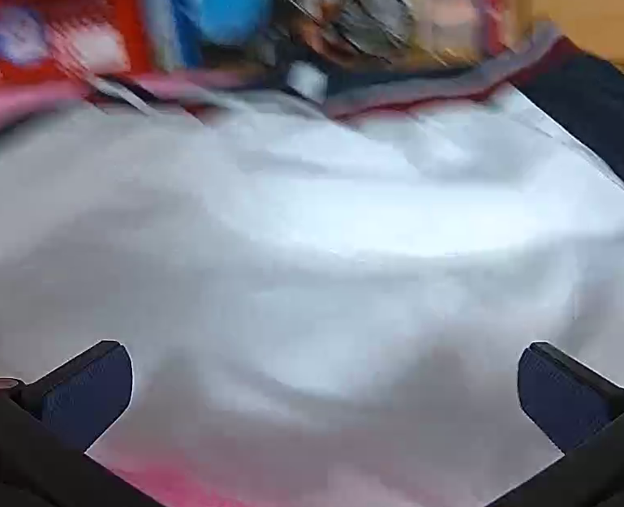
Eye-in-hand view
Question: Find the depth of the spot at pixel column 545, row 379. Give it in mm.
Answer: It's about 111 millimeters away.

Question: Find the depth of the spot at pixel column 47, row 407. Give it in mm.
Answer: It's about 91 millimeters away.

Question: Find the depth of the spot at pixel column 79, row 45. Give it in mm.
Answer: It's about 599 millimeters away.

